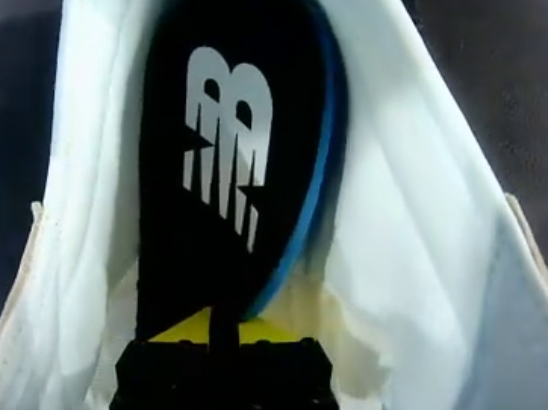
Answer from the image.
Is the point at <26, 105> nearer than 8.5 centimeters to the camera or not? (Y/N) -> N.
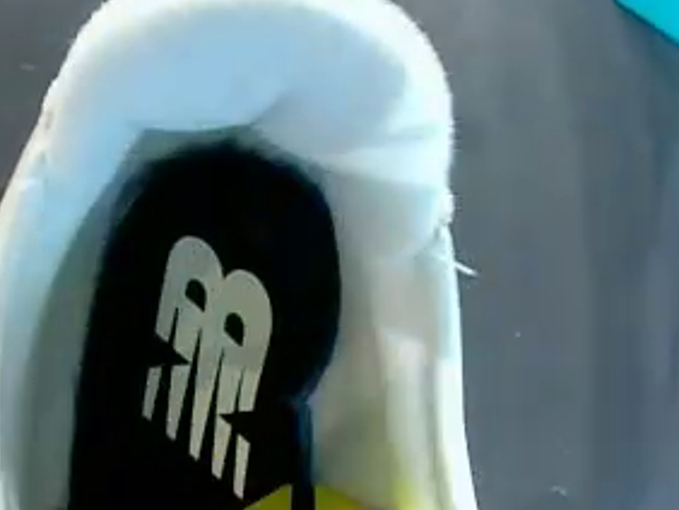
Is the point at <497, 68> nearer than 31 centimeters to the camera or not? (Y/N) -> Y.
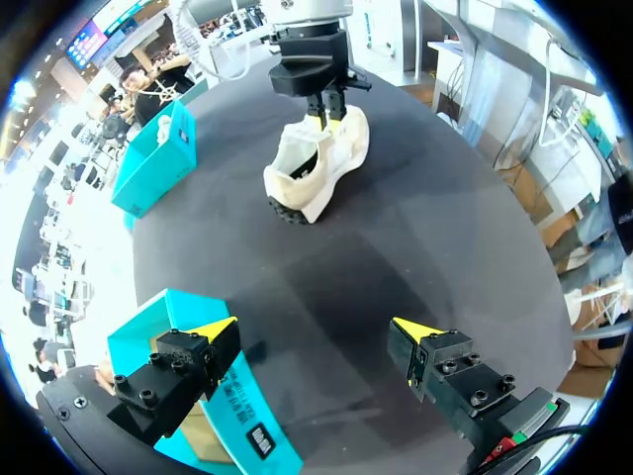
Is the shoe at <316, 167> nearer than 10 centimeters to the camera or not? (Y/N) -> N.
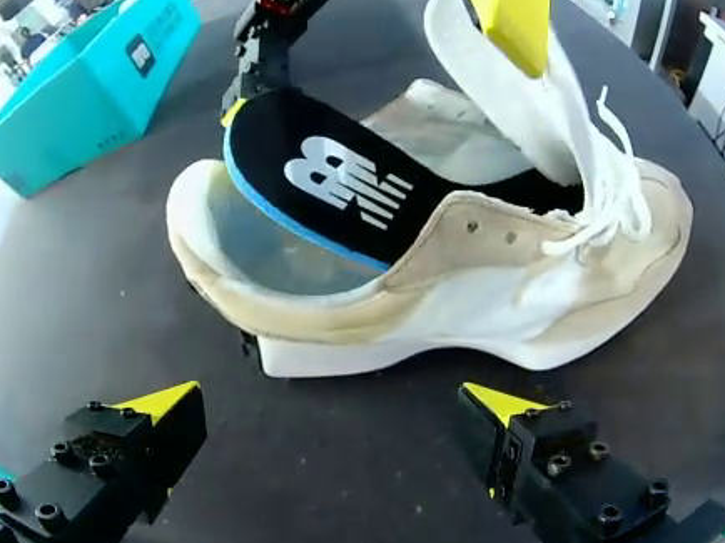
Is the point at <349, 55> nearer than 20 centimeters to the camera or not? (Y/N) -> N.
